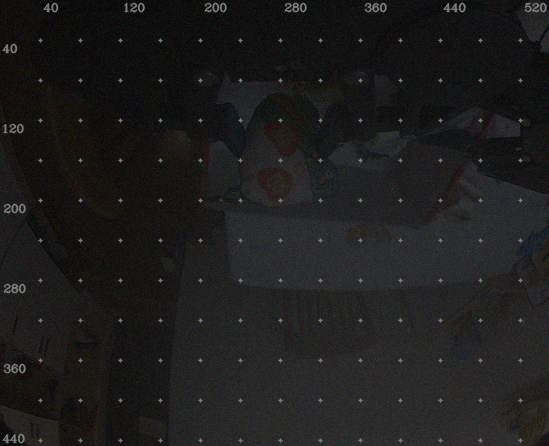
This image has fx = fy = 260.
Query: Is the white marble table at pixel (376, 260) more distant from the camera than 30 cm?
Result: Yes.
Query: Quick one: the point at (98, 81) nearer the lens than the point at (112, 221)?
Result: Yes.
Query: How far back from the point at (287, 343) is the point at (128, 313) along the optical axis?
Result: Approximately 127.0 cm.
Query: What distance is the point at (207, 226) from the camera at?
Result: Approximately 147.4 cm.
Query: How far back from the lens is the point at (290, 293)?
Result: Approximately 122.6 cm.
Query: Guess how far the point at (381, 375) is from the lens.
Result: Approximately 100.3 cm.
